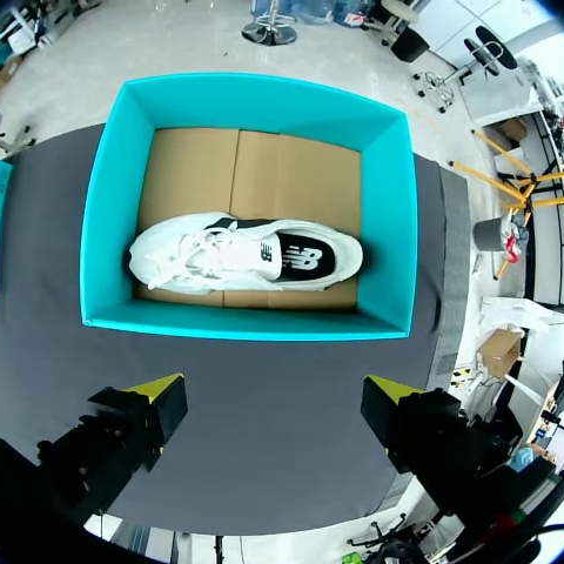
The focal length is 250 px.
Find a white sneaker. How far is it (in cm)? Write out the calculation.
Pixel: (199, 253)
Endpoints: (246, 220), (246, 289)
Size in pixels = 289 - 220 = 69 px
True size ~ 7.9 cm
Distance from the camera = focal length * true size / size in pixels = 250 * 7.9 / 69 = 28.6 cm
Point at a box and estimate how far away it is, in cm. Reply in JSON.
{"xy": [269, 105], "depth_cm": 26.3}
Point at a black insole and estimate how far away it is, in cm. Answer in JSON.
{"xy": [308, 257], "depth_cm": 31.8}
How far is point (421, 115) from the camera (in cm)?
120.4
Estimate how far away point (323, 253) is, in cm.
31.9
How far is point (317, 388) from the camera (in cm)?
39.9
